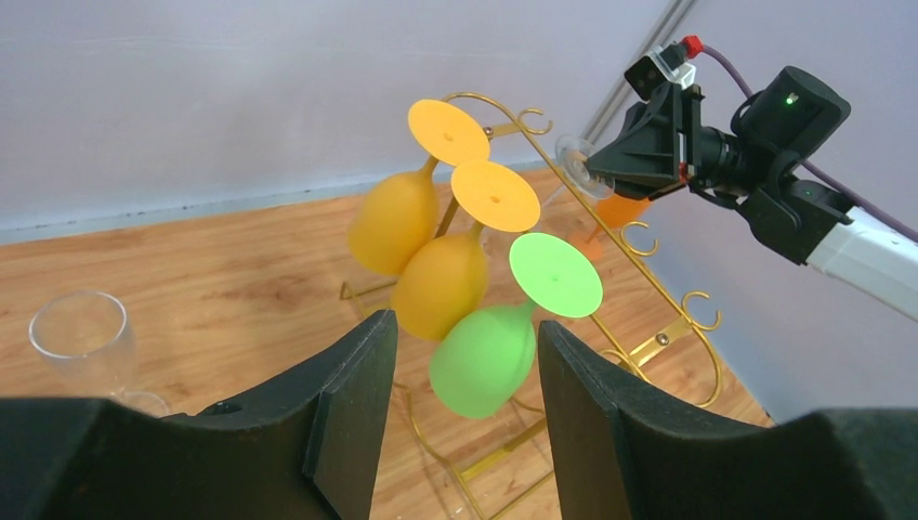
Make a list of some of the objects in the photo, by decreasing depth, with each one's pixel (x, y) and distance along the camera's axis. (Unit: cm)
yellow wine glass: [397, 217], 43.0 cm
yellow wine glass: [446, 280], 40.8 cm
clear wine glass: [87, 337], 36.5 cm

